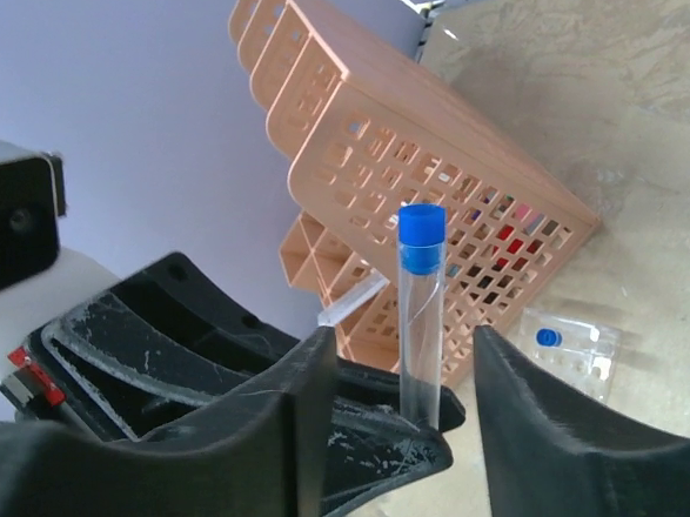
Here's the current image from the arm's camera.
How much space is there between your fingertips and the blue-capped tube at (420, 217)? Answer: Approximately 3.7 centimetres.
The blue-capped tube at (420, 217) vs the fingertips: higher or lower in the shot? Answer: Higher.
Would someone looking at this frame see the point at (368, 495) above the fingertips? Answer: No.
